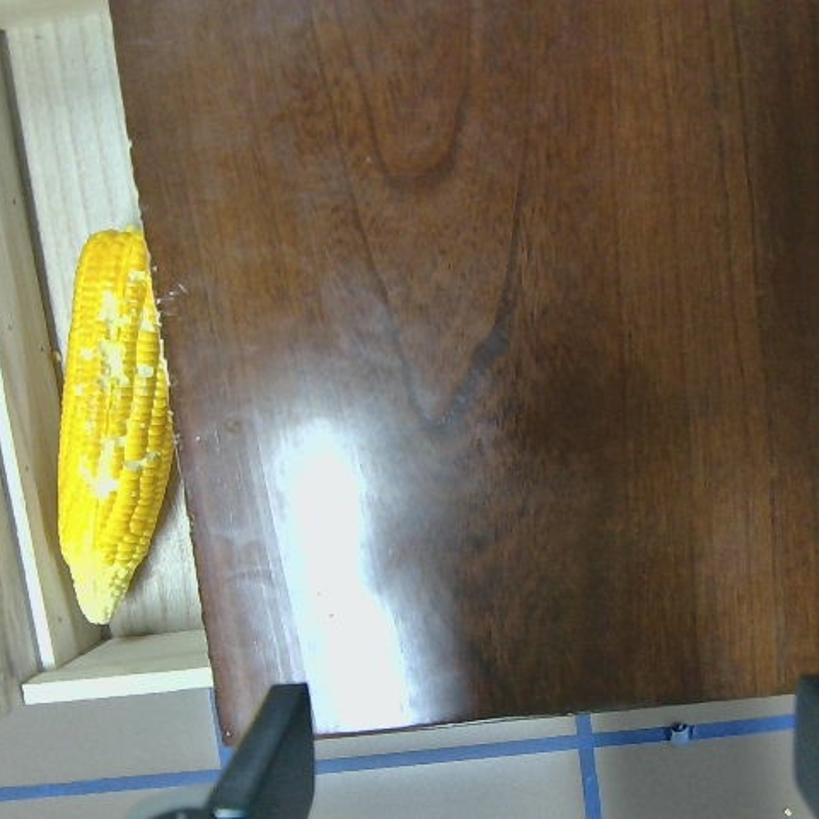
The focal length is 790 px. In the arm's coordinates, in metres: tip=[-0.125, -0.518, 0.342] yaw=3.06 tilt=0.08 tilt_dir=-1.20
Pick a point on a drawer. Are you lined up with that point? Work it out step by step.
Drawer: pixel (34, 171)
Spot straight below the gripper: (535, 549)
Error right in the picture ≈ -0.238 m
Error up in the picture ≈ 0.171 m
Picture right, in the arm's axes = (cos(yaw), sin(yaw)) = (cos(3.06), sin(3.06)) = (-0.997, 0.082)
Picture up, in the arm's axes = (-sin(yaw), cos(yaw)) = (-0.082, -0.997)
Move = error right × picture right + error up × picture up = -0.238 × (-0.997, 0.082) + 0.171 × (-0.082, -0.997) = (0.223, -0.190) m
New position = tip + move = (-0.125, -0.518) + (0.223, -0.190) = (0.098, -0.708) m
Length of the move = √(0.223² + (-0.190)²) = 0.293 m
Lined up (within 0.02 m)? 0.293 ≥ 0.02, so no
